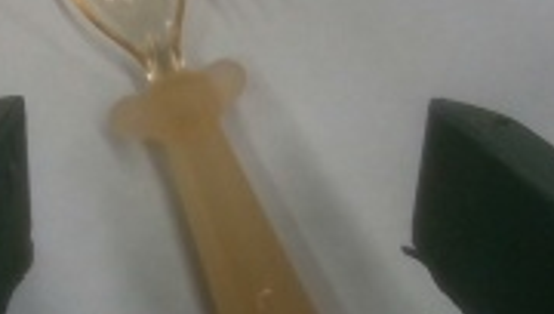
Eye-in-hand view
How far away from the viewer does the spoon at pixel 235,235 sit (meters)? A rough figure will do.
0.12 meters
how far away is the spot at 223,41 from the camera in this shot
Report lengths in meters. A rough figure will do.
0.14 meters
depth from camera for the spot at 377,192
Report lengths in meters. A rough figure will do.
0.14 meters
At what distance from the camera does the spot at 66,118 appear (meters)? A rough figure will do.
0.13 meters
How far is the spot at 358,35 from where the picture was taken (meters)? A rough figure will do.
0.15 meters
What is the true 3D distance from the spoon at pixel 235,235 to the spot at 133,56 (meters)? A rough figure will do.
0.04 meters
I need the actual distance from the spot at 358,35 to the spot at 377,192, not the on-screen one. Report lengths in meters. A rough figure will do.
0.03 meters
